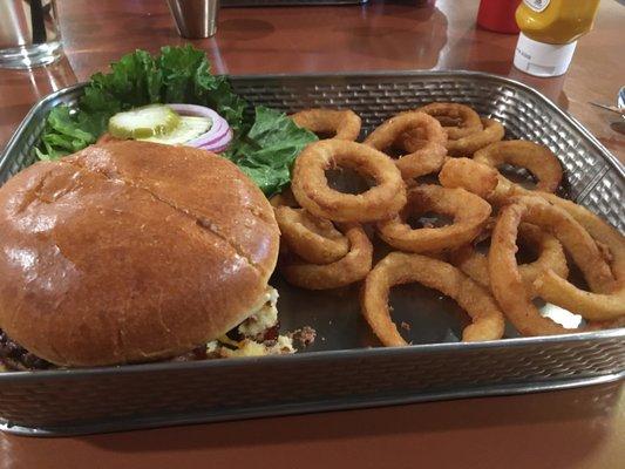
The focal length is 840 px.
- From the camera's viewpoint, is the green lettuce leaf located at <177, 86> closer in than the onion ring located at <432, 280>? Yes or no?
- No.
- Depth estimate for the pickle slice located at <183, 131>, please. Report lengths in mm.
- 460 millimeters.
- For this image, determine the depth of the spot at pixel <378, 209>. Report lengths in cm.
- 40.3 centimeters.
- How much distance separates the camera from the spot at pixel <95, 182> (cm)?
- 36.7 centimeters.
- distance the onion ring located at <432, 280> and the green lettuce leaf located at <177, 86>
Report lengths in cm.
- 19.2 centimeters.
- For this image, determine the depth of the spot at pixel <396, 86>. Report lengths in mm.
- 498 millimeters.
